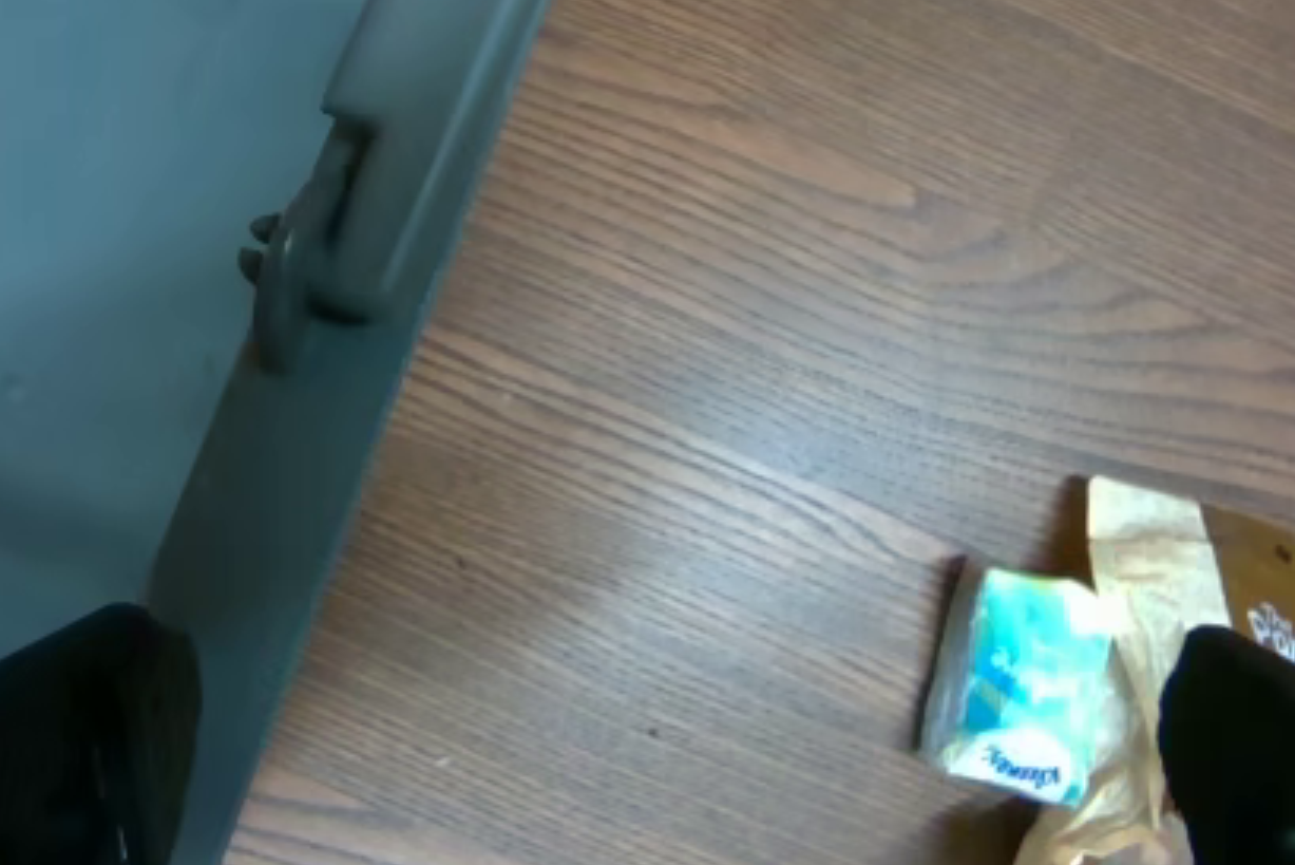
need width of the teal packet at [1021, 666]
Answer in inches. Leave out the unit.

2.2

